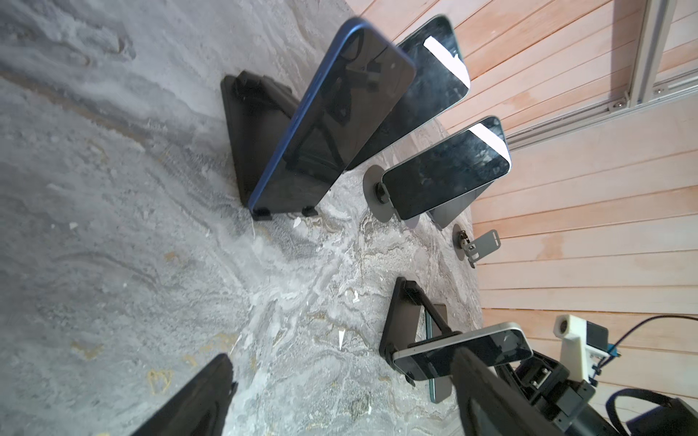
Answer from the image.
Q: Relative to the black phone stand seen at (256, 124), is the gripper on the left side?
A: nope
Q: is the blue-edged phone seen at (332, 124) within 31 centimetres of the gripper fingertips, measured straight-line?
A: yep
